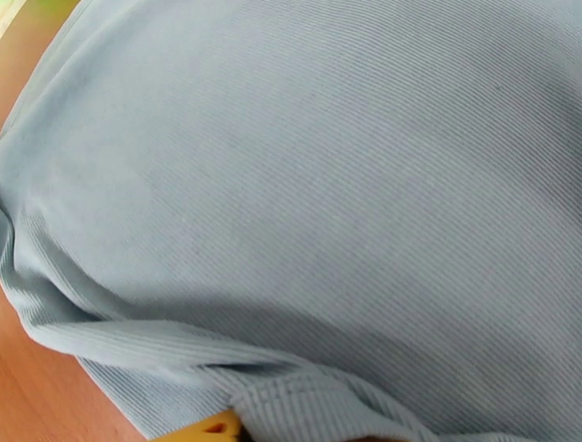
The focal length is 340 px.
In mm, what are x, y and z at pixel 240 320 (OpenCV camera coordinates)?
(-15, 30, 100)

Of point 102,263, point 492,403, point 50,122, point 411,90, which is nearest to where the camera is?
point 492,403

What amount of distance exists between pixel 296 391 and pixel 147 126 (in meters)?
0.113

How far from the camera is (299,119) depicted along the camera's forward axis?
0.351ft

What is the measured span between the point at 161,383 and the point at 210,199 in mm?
63

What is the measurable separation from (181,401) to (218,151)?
0.084 metres

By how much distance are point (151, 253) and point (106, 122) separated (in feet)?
0.233

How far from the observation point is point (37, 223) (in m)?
0.132

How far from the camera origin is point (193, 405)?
3.51 inches

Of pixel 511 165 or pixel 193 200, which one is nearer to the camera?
pixel 511 165

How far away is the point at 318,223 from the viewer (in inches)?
3.90

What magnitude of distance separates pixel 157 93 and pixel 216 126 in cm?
3.9

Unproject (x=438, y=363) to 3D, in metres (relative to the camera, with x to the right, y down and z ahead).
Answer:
(0.040, 0.038, 0.078)

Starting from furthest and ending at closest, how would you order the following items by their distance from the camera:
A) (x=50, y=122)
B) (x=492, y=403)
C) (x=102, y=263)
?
(x=50, y=122)
(x=102, y=263)
(x=492, y=403)

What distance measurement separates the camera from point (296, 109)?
4.24 inches

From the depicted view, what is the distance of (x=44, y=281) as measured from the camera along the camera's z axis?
0.397ft

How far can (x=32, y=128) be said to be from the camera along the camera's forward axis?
0.501 feet

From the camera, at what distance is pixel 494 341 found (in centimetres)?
7.5

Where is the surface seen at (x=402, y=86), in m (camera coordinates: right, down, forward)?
(0.035, -0.043, 0.096)

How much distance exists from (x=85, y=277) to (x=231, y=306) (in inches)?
2.62

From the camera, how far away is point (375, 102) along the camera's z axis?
3.87 inches

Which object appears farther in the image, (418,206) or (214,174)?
(214,174)
